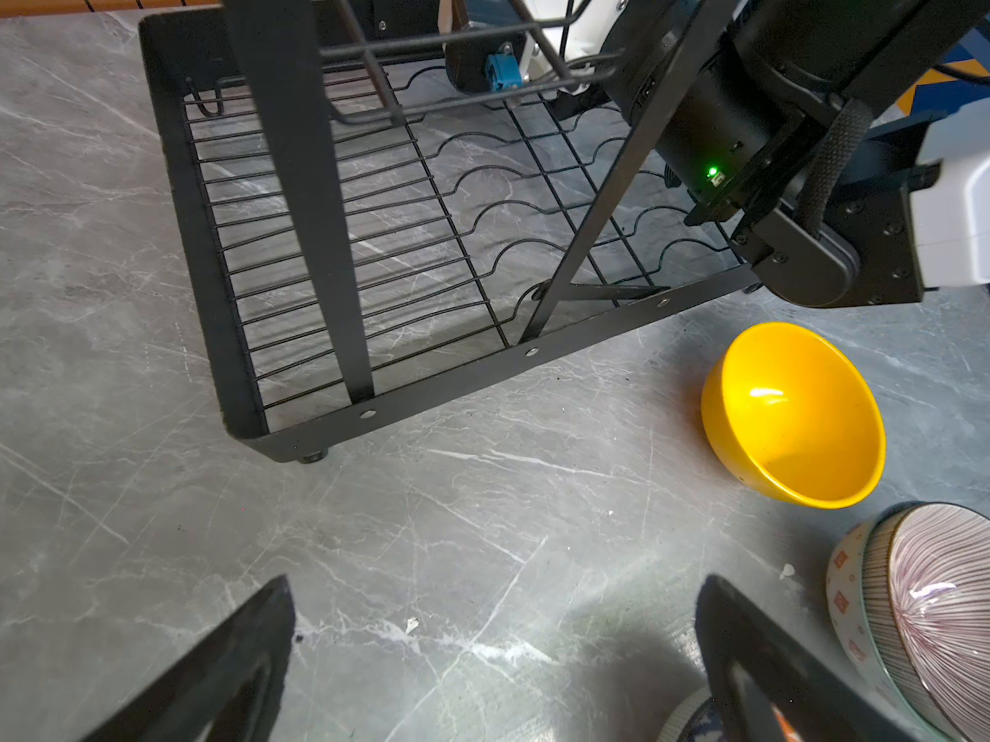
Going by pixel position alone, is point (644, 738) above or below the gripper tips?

In the 2D image, point (644, 738) is below the gripper tips.

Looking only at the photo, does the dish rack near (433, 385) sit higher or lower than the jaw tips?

In the photo, the dish rack near (433, 385) appears higher than the jaw tips.

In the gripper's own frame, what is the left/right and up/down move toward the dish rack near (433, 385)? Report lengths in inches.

Move 1.3in to the left and 0.9in down.

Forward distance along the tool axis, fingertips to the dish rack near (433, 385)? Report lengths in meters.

Still 0.133m.

